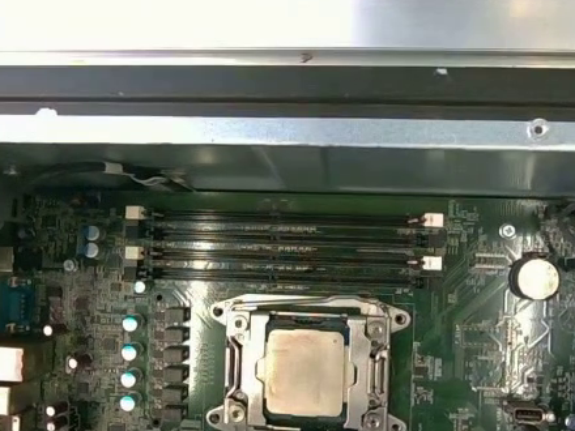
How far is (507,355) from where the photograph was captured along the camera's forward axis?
0.255m

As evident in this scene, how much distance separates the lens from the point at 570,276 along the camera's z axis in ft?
0.838

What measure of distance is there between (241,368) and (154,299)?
59 mm

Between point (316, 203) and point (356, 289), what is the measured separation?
4.9cm

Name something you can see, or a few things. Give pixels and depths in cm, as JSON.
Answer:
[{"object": "cpu cover", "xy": [380, 365], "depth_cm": 25.4}]

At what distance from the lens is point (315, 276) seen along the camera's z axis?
0.869 ft

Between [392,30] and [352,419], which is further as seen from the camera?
[392,30]

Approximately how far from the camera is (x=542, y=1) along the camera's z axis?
293 mm

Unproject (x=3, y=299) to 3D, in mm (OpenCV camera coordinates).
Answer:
(-149, 44, 270)

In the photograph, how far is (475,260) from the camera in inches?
10.24

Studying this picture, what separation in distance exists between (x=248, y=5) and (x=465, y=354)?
0.747ft

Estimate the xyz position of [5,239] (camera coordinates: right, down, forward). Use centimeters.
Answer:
(-14.5, 1.3, 26.7)

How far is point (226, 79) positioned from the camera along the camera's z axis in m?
0.123

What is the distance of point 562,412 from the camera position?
0.250 metres

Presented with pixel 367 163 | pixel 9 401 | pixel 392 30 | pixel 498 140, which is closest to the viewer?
pixel 498 140

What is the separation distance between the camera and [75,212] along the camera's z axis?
282 millimetres

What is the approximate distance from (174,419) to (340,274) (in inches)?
4.47

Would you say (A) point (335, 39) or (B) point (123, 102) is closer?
(B) point (123, 102)
